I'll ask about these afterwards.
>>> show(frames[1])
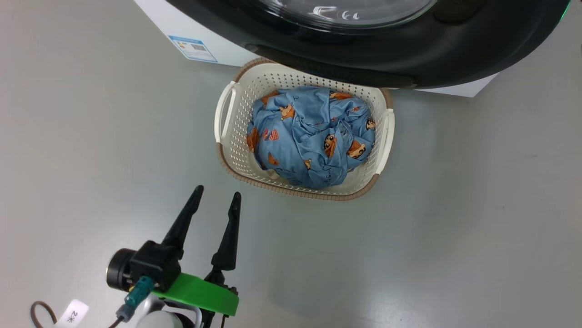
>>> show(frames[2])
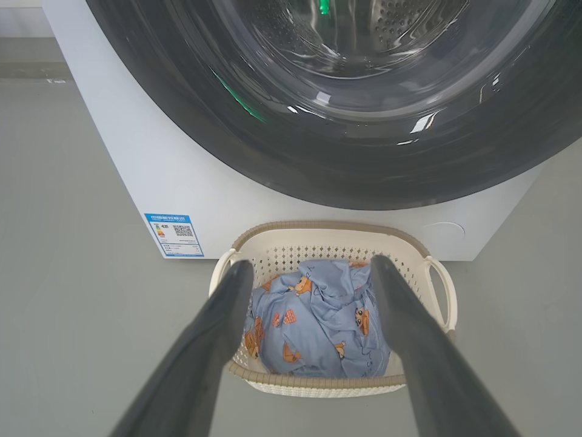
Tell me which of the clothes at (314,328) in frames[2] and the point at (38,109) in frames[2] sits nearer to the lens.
Going with the clothes at (314,328) in frames[2].
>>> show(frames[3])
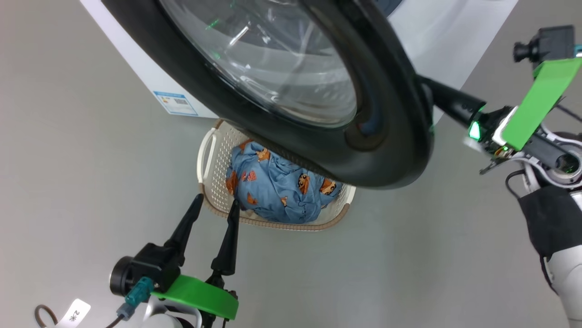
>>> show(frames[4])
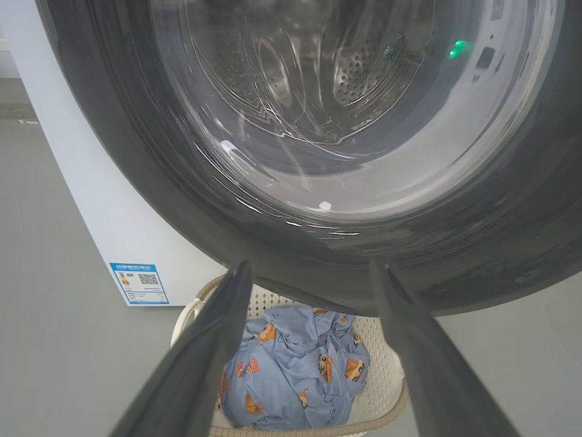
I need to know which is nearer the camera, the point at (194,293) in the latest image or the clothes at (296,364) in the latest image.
That would be the clothes at (296,364) in the latest image.
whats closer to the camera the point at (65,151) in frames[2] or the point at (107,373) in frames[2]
The point at (107,373) in frames[2] is in front.
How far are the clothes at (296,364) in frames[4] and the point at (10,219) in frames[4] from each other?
About 70.4 centimeters.
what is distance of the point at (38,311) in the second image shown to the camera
It's roughly 49.3 centimeters from the lens.
